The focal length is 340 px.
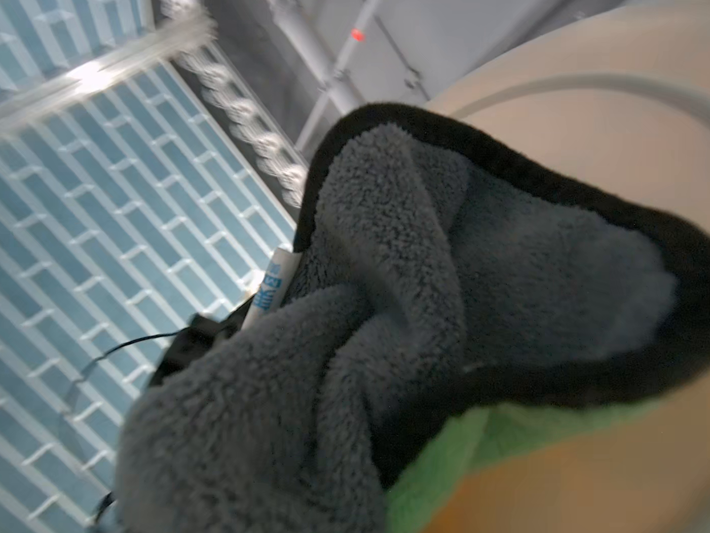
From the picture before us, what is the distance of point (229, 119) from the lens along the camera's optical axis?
2.271 feet

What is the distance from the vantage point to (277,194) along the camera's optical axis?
71.4 cm

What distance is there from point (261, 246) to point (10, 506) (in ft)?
1.706

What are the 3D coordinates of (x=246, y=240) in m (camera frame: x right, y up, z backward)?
(-0.215, 0.046, -0.677)

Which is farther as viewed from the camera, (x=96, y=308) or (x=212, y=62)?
(x=212, y=62)

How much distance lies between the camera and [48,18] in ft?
1.683

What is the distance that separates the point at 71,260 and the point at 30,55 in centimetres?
29.9

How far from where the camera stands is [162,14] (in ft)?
2.152

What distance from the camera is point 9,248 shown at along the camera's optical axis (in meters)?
0.531

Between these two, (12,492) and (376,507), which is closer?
(376,507)

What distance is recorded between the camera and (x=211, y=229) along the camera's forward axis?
65.4 centimetres

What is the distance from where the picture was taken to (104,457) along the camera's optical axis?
1.771ft

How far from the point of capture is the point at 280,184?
71.3 cm

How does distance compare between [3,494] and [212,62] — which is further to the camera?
[212,62]

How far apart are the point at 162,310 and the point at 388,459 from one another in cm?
64.3

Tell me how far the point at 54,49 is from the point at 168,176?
0.230m

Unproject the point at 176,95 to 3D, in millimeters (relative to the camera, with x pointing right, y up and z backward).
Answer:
(-343, 305, -661)

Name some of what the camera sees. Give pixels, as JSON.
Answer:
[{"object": "bunched cloth", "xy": [406, 296]}]
